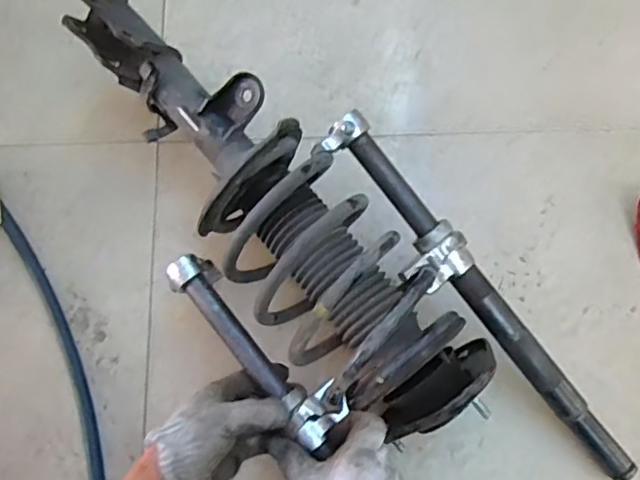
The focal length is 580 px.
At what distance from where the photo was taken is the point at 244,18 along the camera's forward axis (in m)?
0.800

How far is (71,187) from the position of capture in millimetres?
701

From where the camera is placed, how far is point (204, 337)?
0.636 metres

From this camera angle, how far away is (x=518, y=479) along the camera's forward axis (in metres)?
0.593

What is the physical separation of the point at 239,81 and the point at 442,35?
0.337 m

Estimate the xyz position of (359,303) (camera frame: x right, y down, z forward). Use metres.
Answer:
(0.038, 0.062, 0.558)

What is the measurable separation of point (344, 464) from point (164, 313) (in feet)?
0.920

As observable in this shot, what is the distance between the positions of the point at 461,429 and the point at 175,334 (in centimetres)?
32.3

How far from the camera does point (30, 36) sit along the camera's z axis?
0.784 metres

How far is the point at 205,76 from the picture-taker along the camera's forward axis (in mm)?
764

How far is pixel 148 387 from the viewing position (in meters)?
0.615

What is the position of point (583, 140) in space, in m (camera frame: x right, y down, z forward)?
(0.335, -0.125, 0.756)

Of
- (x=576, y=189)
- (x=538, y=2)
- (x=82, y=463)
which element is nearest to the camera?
(x=82, y=463)

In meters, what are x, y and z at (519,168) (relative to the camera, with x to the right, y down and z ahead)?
(0.248, -0.087, 0.736)

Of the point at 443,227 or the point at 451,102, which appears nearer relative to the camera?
the point at 443,227

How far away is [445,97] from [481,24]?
0.416ft

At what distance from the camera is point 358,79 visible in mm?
778

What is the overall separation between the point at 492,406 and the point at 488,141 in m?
0.332

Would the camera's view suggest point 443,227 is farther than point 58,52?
No

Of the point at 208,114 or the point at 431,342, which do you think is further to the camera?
the point at 208,114

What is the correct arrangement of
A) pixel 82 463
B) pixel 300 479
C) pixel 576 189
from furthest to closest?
1. pixel 576 189
2. pixel 82 463
3. pixel 300 479

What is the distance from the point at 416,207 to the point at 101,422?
394 millimetres

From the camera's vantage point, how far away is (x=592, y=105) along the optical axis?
0.777 m
